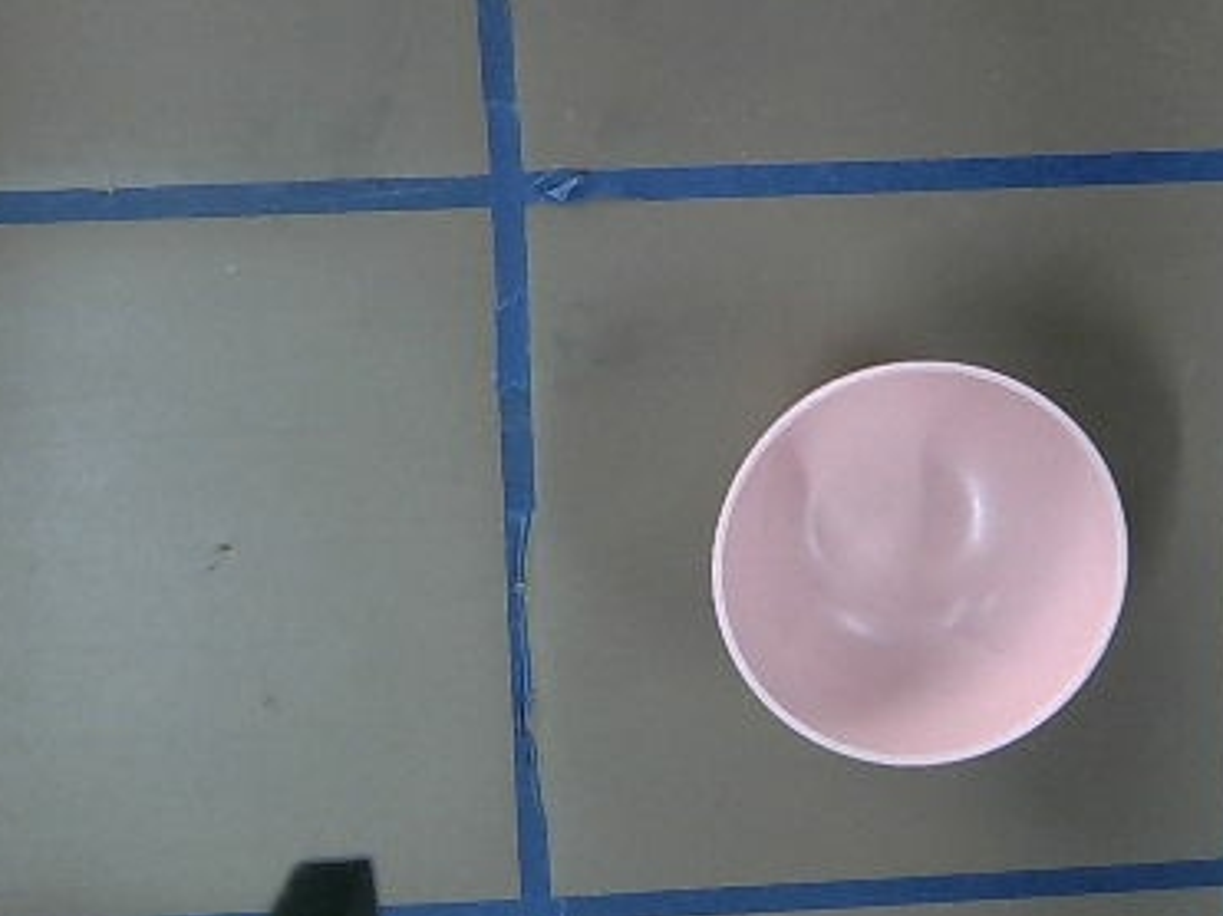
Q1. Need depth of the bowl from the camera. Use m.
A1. ~0.486 m

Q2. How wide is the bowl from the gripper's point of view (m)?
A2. ~0.118 m

